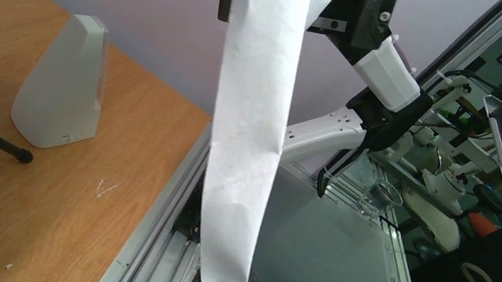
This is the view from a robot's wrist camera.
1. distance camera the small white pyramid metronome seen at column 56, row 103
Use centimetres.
Approximately 47.6 centimetres
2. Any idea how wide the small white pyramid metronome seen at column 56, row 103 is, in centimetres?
Approximately 10.2 centimetres
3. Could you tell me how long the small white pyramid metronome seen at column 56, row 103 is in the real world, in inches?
Approximately 7.3 inches
